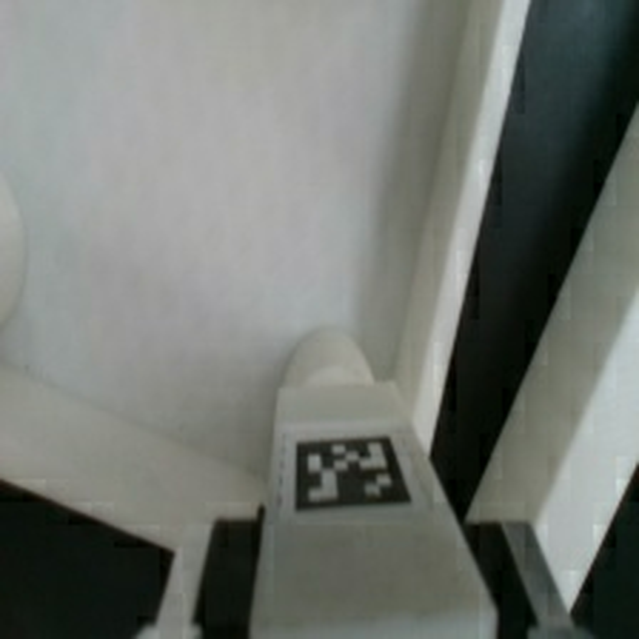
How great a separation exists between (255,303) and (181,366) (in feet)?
0.09

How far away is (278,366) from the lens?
14.8 cm

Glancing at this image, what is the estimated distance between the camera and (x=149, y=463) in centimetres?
13.4

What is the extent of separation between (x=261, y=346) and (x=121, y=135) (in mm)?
55

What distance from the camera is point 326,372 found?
0.417 ft

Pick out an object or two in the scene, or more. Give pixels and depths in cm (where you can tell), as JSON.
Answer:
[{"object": "held leg", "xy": [349, 457]}, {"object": "slab", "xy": [229, 201], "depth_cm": 13.9}]

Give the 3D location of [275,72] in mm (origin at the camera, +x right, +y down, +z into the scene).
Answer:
(-15, -41, 135)

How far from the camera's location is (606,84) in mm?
146

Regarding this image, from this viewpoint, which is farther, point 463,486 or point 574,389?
point 463,486

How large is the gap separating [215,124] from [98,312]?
0.05 meters

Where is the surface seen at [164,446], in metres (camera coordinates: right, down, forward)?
(-0.051, 0.023, 0.143)

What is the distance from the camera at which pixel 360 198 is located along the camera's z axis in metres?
0.14

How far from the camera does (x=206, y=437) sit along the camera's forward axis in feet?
0.49

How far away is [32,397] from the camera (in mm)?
133

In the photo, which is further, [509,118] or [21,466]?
[509,118]

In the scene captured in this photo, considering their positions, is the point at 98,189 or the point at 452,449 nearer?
the point at 98,189

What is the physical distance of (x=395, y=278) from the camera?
14.7 centimetres

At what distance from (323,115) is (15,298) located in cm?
9.9
